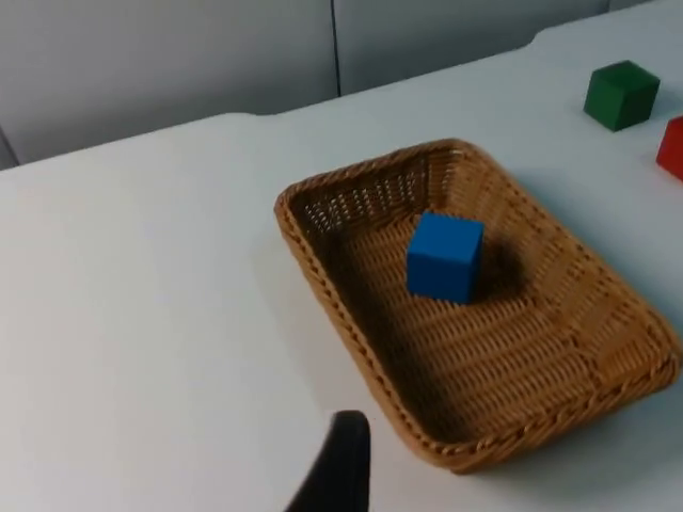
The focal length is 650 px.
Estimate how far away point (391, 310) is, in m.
0.54
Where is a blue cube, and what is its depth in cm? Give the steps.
Location: (445, 257)
Edges: (435, 299), (450, 216)
Apparent size = sqrt((450 - 435)^2 + (299 - 216)^2) = 84 px
True size: about 6.9 cm
Depth = focal length * true size / apparent size = 650 * 6.9 / 84 = 53.4 cm
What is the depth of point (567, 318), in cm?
51.3
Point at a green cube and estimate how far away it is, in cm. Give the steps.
Location: (621, 95)
Edges: (610, 130), (631, 61)
Apparent size = sqrt((631 - 610)^2 + (130 - 61)^2) = 72 px
True size: about 7.7 cm
Depth = focal length * true size / apparent size = 650 * 7.7 / 72 = 69.5 cm
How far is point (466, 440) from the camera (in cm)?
45.2
